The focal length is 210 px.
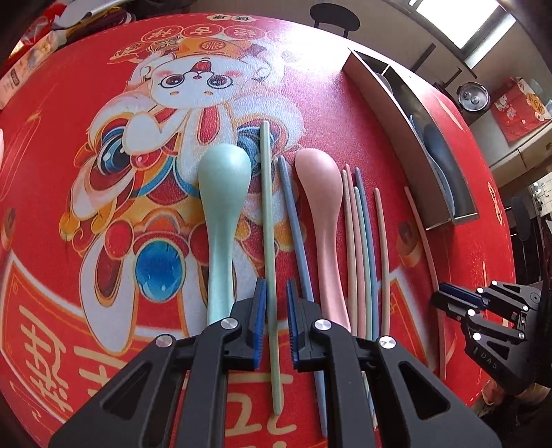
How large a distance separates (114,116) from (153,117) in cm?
4.8

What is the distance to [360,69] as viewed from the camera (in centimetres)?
21.2

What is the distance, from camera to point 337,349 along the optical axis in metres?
0.064

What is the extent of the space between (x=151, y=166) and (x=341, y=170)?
0.514ft

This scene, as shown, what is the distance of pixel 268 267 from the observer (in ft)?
0.441

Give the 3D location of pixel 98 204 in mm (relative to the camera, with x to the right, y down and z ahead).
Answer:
(-131, -19, 117)

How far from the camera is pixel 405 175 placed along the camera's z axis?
200 mm

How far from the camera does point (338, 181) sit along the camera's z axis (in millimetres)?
150

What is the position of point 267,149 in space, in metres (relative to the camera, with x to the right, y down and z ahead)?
(-0.005, -0.064, 0.161)

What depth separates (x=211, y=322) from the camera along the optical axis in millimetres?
110

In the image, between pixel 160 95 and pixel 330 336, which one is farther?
pixel 160 95

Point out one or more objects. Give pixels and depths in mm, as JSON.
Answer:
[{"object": "green chopstick", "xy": [267, 206], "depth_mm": 147}, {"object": "pink spoon", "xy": [320, 214], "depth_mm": 144}, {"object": "mint spoon", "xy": [220, 192], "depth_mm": 126}, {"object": "blue chopstick", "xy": [293, 220], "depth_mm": 147}]

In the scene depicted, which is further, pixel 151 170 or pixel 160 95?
pixel 160 95

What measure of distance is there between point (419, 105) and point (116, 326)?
41.5 centimetres

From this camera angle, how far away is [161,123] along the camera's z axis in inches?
5.87

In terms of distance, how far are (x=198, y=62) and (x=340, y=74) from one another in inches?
7.74

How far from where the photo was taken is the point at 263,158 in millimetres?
158

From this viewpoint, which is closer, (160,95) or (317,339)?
(317,339)
